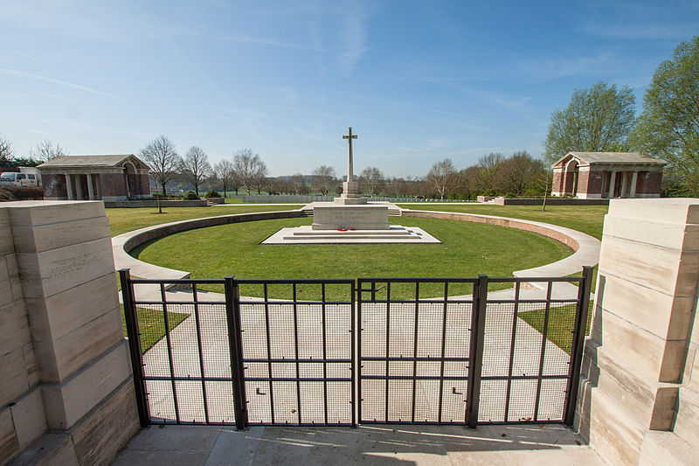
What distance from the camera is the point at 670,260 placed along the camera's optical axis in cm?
230

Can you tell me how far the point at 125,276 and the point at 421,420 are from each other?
3.38m

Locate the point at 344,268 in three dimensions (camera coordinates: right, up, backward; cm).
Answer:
(-15, -111, -948)

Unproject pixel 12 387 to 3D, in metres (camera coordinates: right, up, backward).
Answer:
(-2.42, -1.11, -2.20)

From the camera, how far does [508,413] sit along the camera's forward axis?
342cm

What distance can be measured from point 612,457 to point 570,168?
4484cm

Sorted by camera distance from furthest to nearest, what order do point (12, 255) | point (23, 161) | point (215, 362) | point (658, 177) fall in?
point (23, 161)
point (658, 177)
point (215, 362)
point (12, 255)

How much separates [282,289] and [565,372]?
5652mm

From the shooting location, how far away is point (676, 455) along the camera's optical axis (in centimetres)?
225

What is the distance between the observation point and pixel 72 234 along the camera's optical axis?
250 cm

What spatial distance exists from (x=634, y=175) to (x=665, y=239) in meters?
45.5

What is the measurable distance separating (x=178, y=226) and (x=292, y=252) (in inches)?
341

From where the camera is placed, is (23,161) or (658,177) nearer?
(658,177)

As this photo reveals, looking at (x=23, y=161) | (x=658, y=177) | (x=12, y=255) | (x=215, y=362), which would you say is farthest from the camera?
(x=23, y=161)

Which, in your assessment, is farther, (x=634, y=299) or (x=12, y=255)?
(x=634, y=299)

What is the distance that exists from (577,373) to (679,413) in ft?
2.88

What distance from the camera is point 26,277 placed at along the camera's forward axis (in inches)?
88.0

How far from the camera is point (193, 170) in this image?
2173 inches

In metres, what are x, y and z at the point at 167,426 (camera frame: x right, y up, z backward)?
(-1.93, -2.05, -3.26)

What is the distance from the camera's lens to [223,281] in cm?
291

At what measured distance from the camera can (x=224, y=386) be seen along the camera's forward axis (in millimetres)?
3822

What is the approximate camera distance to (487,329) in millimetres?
5078

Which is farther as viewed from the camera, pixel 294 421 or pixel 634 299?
pixel 294 421
